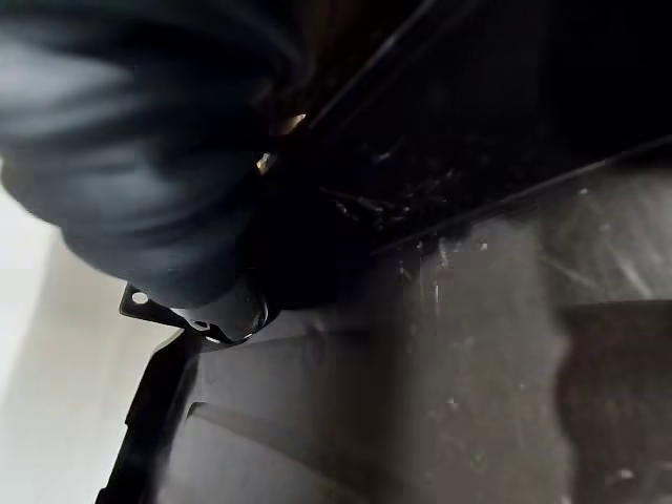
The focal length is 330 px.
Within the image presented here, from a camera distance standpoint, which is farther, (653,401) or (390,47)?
(390,47)

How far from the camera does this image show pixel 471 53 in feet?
0.290

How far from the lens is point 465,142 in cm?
10.3

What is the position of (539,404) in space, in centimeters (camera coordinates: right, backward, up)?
(5.3, -8.0, -3.3)

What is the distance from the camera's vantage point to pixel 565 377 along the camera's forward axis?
3.06 inches

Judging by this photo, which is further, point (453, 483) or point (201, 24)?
point (453, 483)

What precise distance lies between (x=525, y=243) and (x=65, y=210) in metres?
0.120

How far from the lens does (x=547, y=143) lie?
9.3cm

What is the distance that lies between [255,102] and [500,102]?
0.222 feet

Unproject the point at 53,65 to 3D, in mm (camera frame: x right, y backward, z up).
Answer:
(-49, -60, 37)

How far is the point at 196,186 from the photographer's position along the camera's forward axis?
0.085 meters

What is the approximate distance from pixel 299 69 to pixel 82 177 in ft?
0.185

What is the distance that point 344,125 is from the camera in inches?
4.04

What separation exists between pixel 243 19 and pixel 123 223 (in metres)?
0.055

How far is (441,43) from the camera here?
8.8cm

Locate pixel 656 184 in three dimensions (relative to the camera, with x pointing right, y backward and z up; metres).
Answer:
(0.075, -0.073, 0.019)

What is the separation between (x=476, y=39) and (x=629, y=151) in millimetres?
47

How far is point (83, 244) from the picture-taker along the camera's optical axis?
93mm

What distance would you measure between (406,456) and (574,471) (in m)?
0.046

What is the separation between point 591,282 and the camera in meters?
0.078
